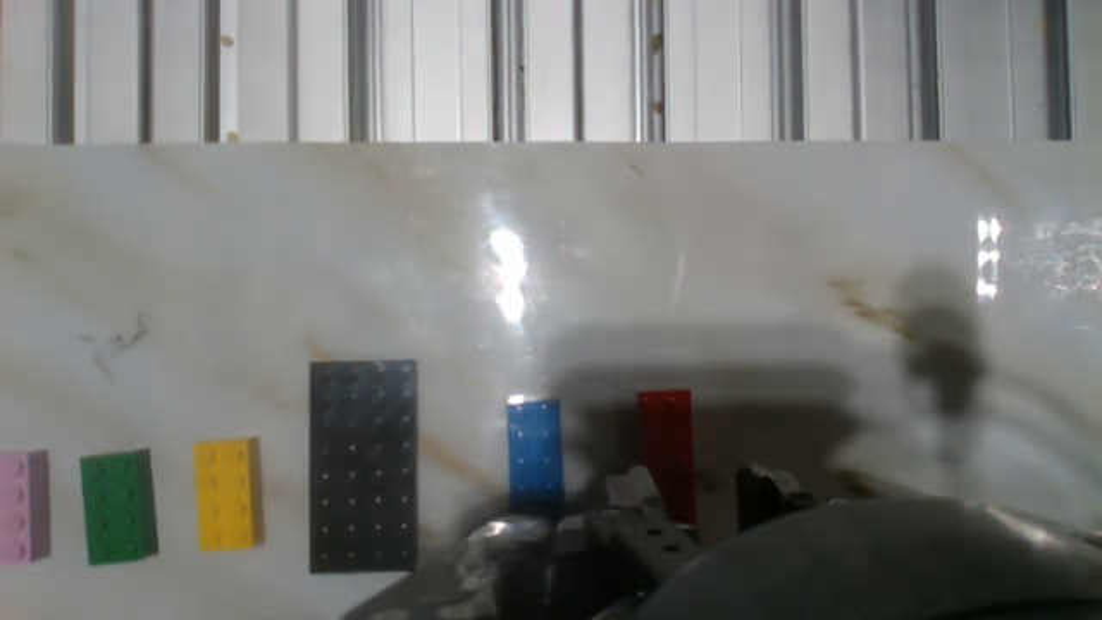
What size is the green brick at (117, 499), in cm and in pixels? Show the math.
Physical size ≈ 3.1 cm
Edges: (114, 454), (123, 560)
Size in pixels = √((123 − 114)² + (560 − 454)²) = 106 px
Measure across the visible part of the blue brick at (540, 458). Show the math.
Physical size ≈ 1.6 cm
Edges: (510, 460), (562, 458)
Size in pixels = √((562 − 510)² + (460 − 458)²) = 52 px
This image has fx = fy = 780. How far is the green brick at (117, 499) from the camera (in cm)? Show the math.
Distance = focal length × physical size ÷ size in pixels = 780 × 3.1 ÷ 106 = 22.8 cm
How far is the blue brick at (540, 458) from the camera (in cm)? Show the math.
Distance = focal length × physical size ÷ size in pixels = 780 × 1.6 ÷ 52 = 24.0 cm
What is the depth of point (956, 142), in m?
0.254
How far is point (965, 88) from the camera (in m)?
0.256
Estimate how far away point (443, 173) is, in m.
0.246
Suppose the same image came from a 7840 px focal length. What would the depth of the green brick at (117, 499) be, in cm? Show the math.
Distance = focal length × physical size ÷ size in pixels = 7840 × 3.1 ÷ 106 = 229.3 cm
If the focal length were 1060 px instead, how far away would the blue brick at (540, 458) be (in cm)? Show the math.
Distance = focal length × physical size ÷ size in pixels = 1060 × 1.6 ÷ 52 = 32.6 cm
